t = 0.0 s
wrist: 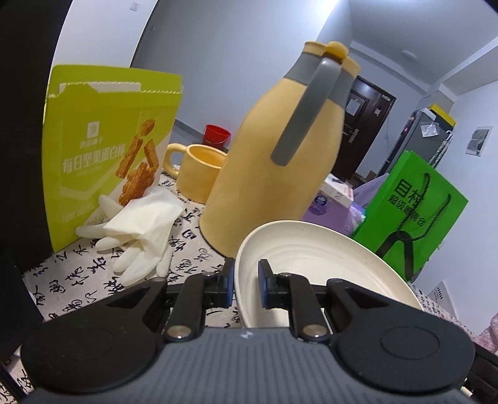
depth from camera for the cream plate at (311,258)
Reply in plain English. From the lens, the cream plate at (311,258) is about 21.2 cm away.
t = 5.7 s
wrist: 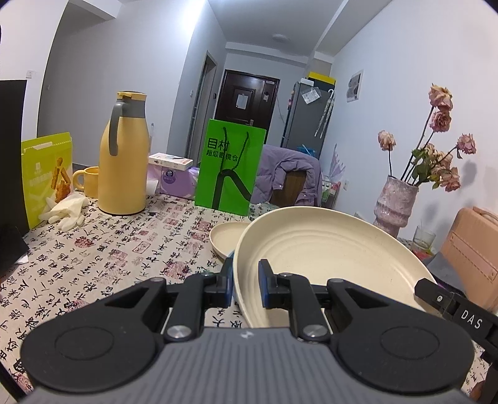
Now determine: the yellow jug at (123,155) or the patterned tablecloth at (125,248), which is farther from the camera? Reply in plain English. Looking at the yellow jug at (123,155) and the patterned tablecloth at (125,248), the one further back is the yellow jug.
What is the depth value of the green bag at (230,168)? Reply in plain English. The range from the camera to the green bag at (230,168) is 69.6 cm.
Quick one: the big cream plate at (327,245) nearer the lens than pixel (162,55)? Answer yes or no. yes
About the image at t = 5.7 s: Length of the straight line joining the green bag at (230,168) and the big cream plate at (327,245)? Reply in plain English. The segment joining the green bag at (230,168) and the big cream plate at (327,245) has a length of 51.8 cm.
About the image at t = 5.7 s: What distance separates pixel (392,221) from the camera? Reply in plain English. The distance from the camera to pixel (392,221) is 67.4 cm.
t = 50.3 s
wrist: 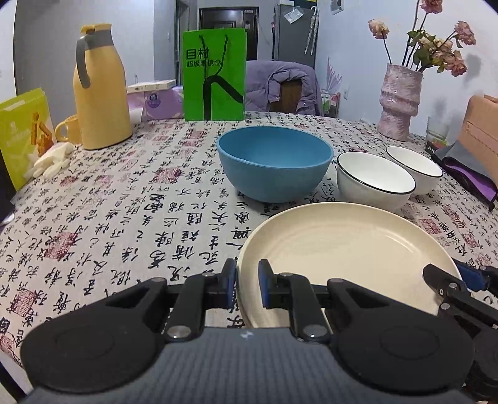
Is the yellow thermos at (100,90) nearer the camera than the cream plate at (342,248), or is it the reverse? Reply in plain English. Between the cream plate at (342,248) and the yellow thermos at (100,90), the nearer to the camera turns out to be the cream plate.
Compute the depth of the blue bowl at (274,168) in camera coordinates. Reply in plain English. Relative to the camera, the blue bowl at (274,168) sits at a depth of 23.3 cm.
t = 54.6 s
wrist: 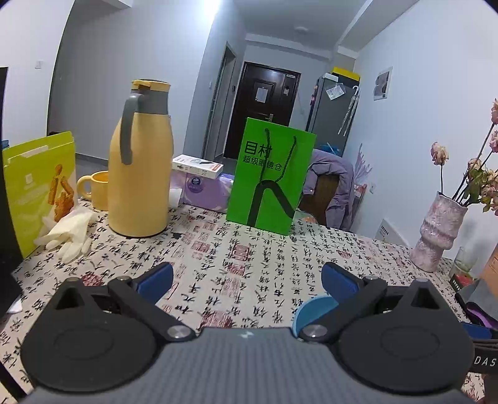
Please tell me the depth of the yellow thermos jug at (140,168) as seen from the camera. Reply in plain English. Relative to the camera, the yellow thermos jug at (140,168) sits at a depth of 39.9 cm.
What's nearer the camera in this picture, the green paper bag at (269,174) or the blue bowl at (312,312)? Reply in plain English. The green paper bag at (269,174) and the blue bowl at (312,312) differ in depth, and the closer of them is the blue bowl.
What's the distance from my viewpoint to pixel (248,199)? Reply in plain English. The range from the camera to pixel (248,199) is 60.5 cm.
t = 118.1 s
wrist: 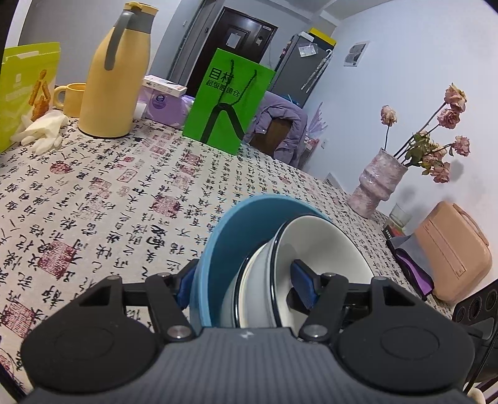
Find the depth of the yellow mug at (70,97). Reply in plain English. The camera depth at the yellow mug at (70,97) is 42.6 cm.
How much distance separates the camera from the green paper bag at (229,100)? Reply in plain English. In this image, the depth of the green paper bag at (229,100) is roughly 59.9 cm.
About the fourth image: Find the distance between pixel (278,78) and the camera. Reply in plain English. The distance between the camera and pixel (278,78) comes out to 434.4 cm.
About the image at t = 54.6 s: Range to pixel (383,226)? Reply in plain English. Pixel (383,226) sits 152.5 cm from the camera.
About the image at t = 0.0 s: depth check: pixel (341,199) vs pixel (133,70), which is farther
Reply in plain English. Between pixel (133,70) and pixel (341,199), the one that lies farther from the camera is pixel (341,199).
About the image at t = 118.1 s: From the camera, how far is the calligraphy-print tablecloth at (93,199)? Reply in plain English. Along the camera's viewing axis, the calligraphy-print tablecloth at (93,199) is 30.2 cm out.
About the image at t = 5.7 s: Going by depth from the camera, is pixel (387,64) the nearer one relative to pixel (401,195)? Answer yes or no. no
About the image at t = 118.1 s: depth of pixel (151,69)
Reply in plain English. Pixel (151,69) appears at a camera distance of 229.0 cm.
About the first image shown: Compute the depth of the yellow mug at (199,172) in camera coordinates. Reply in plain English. The depth of the yellow mug at (199,172) is 39.0 cm.
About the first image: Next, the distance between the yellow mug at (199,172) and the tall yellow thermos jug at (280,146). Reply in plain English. distance from the yellow mug at (199,172) to the tall yellow thermos jug at (280,146) is roughly 19.6 cm
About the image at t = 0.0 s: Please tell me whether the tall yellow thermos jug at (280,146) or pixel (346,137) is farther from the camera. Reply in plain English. Seen from the camera, of the tall yellow thermos jug at (280,146) and pixel (346,137) the further one is pixel (346,137).
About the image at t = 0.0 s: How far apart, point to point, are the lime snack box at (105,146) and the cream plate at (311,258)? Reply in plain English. As the crow flies, the lime snack box at (105,146) to the cream plate at (311,258) is 24.3 cm.
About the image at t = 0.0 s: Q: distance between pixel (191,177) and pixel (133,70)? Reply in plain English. Straight-line distance, pixel (191,177) to pixel (133,70): 22.2 cm.
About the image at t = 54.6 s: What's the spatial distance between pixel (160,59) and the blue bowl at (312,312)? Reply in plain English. The 3D distance between pixel (160,59) and the blue bowl at (312,312) comes to 313.8 cm.
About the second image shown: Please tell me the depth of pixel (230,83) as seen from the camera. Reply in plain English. The distance between the camera and pixel (230,83) comes out to 457.2 cm.
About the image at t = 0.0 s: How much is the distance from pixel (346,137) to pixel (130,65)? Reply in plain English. Straight-line distance, pixel (346,137) to pixel (130,65): 402.1 cm.
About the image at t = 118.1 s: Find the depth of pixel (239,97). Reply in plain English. From where the picture was taken, pixel (239,97) is about 59.4 cm away.
